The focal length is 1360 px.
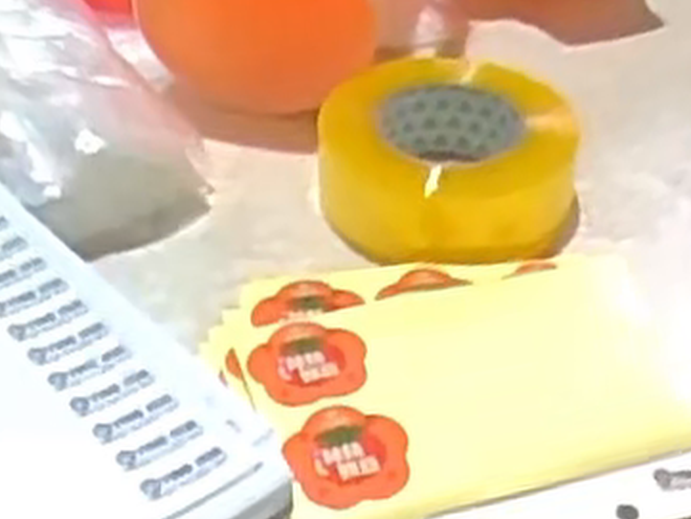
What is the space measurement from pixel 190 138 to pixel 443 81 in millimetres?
145

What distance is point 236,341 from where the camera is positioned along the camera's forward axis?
65.9 centimetres

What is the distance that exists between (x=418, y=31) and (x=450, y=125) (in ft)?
0.41

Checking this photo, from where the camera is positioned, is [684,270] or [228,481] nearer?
[228,481]

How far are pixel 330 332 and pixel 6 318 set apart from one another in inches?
5.77

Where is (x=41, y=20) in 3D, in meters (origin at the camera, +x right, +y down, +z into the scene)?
(-0.175, -0.139, 0.796)

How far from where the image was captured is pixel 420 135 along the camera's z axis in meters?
0.78

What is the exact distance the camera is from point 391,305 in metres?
0.66

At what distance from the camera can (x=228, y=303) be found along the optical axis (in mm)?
686

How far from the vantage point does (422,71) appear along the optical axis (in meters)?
0.76

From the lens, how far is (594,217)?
73.5 centimetres

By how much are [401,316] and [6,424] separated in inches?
7.52

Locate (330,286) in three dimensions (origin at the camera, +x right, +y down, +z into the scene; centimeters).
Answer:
(-0.7, 1.3, 68.2)

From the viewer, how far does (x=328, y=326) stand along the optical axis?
0.65 metres

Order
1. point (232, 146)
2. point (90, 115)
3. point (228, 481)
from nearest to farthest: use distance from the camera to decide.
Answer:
point (228, 481), point (90, 115), point (232, 146)

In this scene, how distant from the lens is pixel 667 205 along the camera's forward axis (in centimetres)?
74.9

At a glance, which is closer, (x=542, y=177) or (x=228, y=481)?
(x=228, y=481)

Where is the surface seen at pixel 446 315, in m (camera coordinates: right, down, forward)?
(0.049, 0.027, 0.659)

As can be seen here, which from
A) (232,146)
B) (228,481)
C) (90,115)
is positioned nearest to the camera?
(228,481)

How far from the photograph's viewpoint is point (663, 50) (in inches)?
34.69

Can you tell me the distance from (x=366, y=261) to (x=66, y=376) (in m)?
0.18

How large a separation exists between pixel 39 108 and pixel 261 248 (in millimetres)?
132
